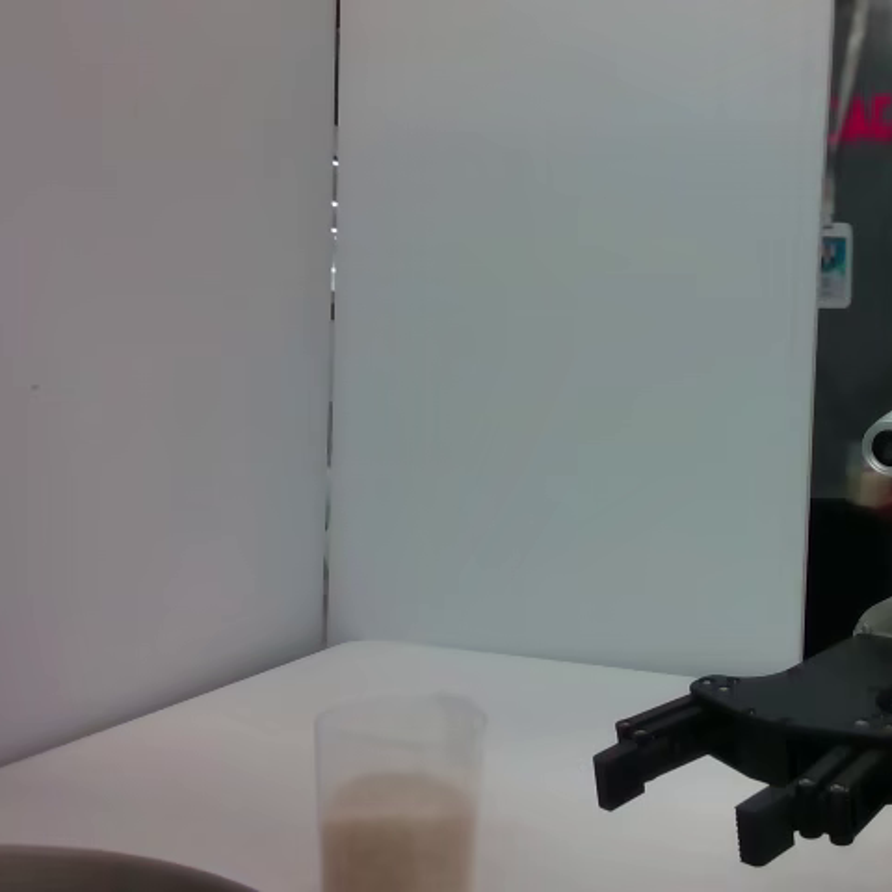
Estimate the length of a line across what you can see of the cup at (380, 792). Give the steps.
Physical span ≈ 6.1 cm
Opposite edges: (318, 792), (478, 792)
Span in pixels = 478 − 318 = 160 px
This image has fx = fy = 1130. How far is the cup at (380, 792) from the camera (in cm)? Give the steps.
Depth = focal length × physical span ÷ span in pixels = 1130 × 6.1 ÷ 160 = 43.1 cm
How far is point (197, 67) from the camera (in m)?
0.748
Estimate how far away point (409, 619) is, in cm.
91.6
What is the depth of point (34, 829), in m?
0.530
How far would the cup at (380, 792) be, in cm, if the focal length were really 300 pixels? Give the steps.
Depth = focal length × physical span ÷ span in pixels = 300 × 6.1 ÷ 160 = 11.4 cm
